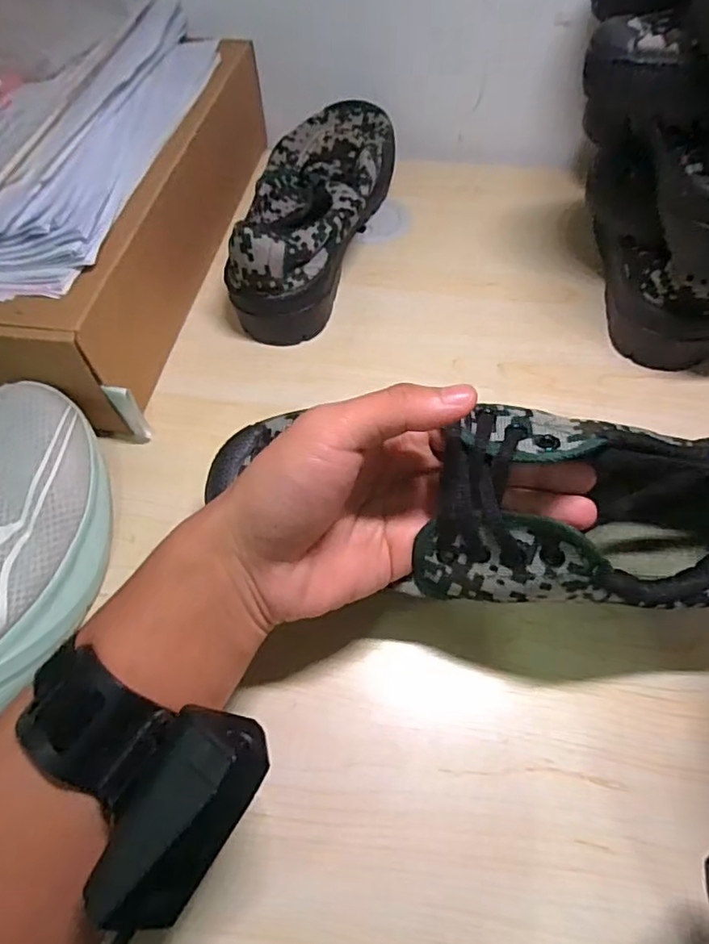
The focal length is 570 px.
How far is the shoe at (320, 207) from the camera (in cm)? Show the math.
Opposite edges: (363, 100), (251, 339)
Real span across the view: about 20.5 cm
Apparent span = sqrt((363 - 251)^2 + (339 - 100)^2) = 264 px
Depth = focal length * real span / apparent span = 570 * 20.5 / 264 = 44.3 cm
